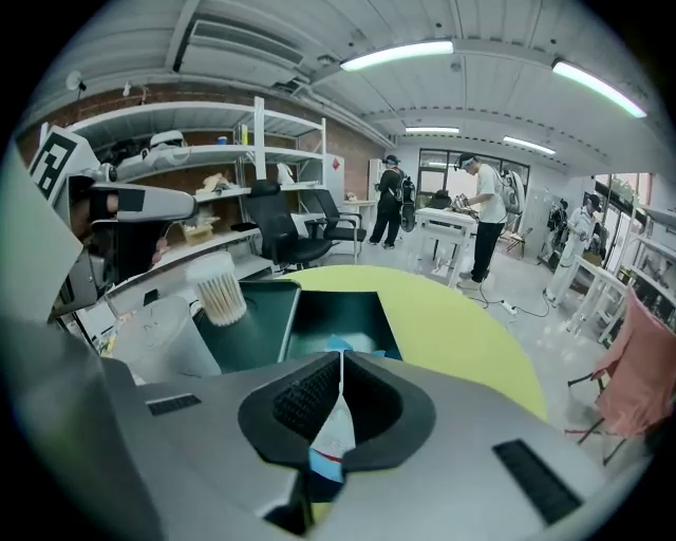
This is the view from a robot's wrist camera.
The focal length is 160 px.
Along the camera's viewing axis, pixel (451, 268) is 2.23 meters out.
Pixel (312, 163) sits 2.27 meters from the camera.
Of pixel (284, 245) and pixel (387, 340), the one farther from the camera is pixel (284, 245).
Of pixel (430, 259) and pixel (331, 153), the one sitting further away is pixel (331, 153).
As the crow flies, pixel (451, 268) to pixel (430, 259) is 0.40 meters.
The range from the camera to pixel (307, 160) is 2.18 meters.
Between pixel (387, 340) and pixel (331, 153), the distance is 4.05 meters.
